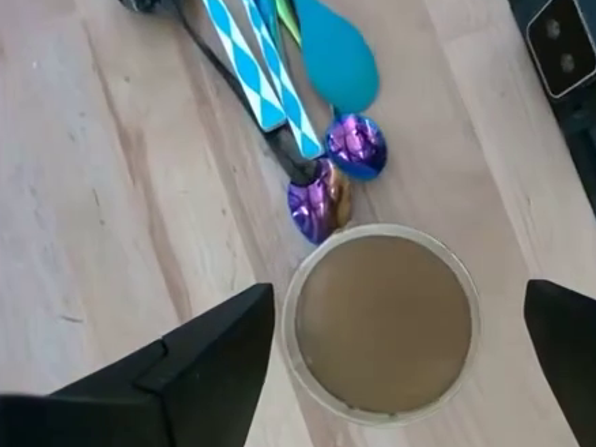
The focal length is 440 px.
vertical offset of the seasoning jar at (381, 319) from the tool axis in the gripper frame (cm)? 1.2 centimetres down.
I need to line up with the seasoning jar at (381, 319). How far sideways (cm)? 0.3 centimetres to the left.
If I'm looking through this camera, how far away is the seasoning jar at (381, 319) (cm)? Approx. 12.1 centimetres.
